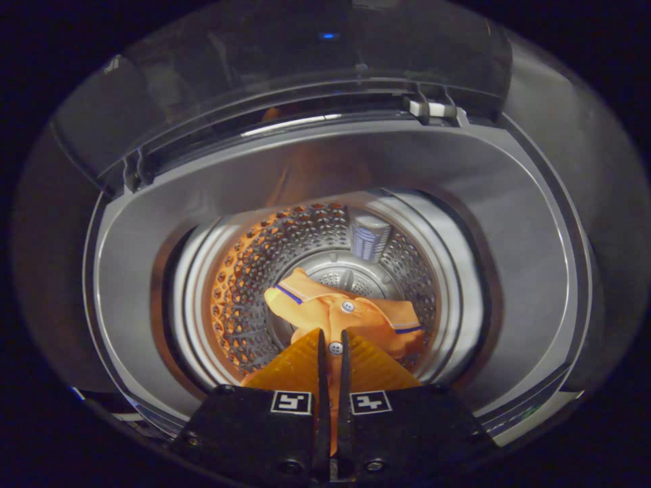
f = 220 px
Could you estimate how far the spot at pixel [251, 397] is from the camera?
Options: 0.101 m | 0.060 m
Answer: 0.060 m
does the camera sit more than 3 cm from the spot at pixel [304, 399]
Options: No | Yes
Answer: Yes
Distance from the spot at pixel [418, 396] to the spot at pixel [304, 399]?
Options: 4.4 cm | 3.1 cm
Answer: 4.4 cm
